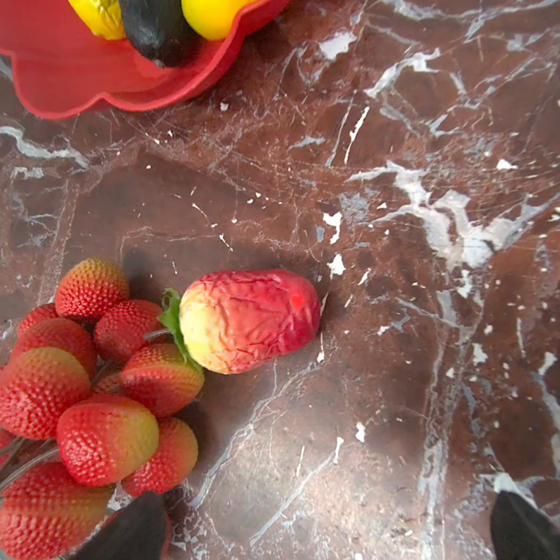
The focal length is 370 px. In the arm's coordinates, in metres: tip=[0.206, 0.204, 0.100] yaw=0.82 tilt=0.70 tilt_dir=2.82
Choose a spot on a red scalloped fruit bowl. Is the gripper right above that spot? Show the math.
Red scalloped fruit bowl: at (72, 70)
Going straight down, the gripper lands at: (383, 437)
Gap right in the image ≈ -0.194 m
Gap up in the image ≈ 0.214 m
Image right, in the arm's axes = (cos(yaw), sin(yaw)) = (cos(0.82), sin(0.82)) = (0.682, 0.731)
Image up, in the arm's axes = (-sin(yaw), cos(yaw)) = (-0.731, 0.682)
Move = gap right × image right + gap up × image up = -0.194 × (0.682, 0.731) + 0.214 × (-0.731, 0.682) = (-0.289, 0.004) m
New position = tip + move = (0.206, 0.204) + (-0.289, 0.004) = (-0.083, 0.208) m
Length of the move = √((-0.289)² + 0.004²) = 0.289 m
Lined up (within 0.02 m)? 0.289 ≥ 0.02, so no
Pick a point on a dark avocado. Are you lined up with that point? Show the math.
Dark avocado: at (165, 40)
Going straight down, the gripper lands at: (383, 437)
Gap right in the image ≈ -0.116 m
Gap up in the image ≈ 0.211 m
Image right, in the arm's axes = (cos(yaw), sin(yaw)) = (cos(0.82), sin(0.82)) = (0.682, 0.731)
Image up, in the arm's axes = (-sin(yaw), cos(yaw)) = (-0.731, 0.682)
Move = gap right × image right + gap up × image up = -0.116 × (0.682, 0.731) + 0.211 × (-0.731, 0.682) = (-0.233, 0.059) m
New position = tip + move = (0.206, 0.204) + (-0.233, 0.059) = (-0.027, 0.263) m
Length of the move = √((-0.233)² + 0.059²) = 0.240 m
Lined up (within 0.02 m)? 0.240 ≥ 0.02, so no
